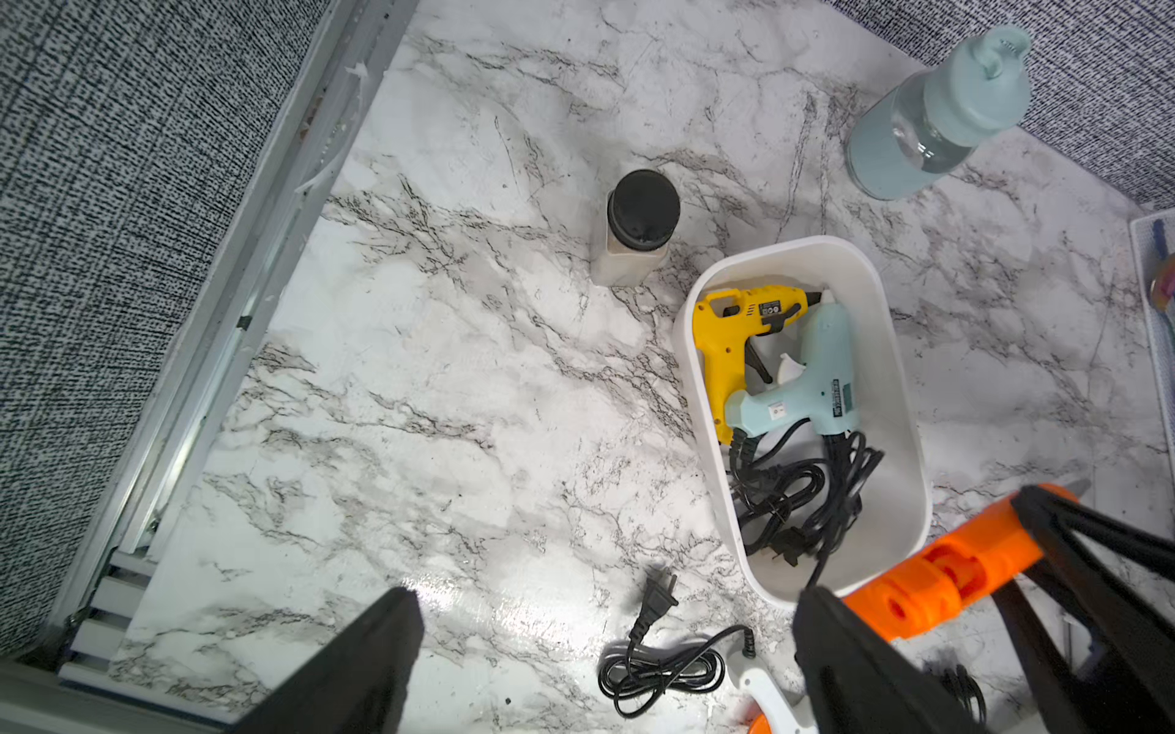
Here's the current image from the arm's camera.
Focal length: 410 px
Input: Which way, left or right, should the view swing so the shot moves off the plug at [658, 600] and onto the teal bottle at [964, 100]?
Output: right
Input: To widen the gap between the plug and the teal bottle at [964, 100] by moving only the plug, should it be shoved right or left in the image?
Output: left
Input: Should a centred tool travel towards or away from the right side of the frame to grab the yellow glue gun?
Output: towards
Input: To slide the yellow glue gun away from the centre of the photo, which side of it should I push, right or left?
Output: left
